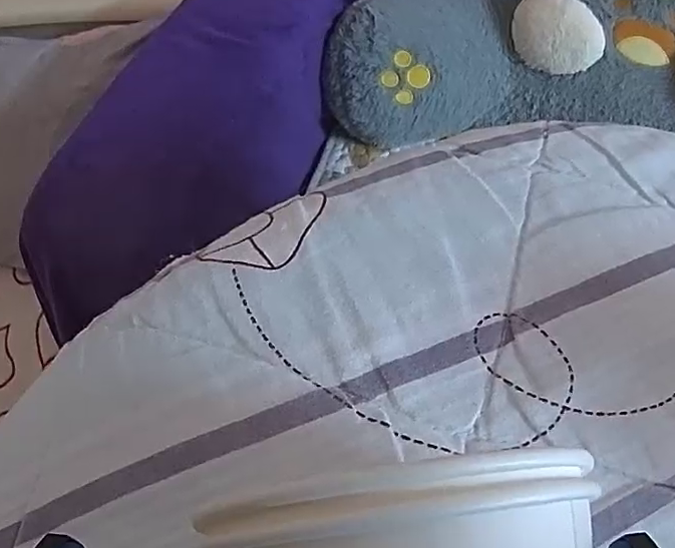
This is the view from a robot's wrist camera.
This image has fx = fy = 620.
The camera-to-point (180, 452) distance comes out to 15 centimetres.
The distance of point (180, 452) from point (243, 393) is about 2 centimetres.
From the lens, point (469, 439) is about 15 centimetres away.
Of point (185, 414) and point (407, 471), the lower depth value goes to point (407, 471).
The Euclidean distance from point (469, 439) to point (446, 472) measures 8 centimetres.
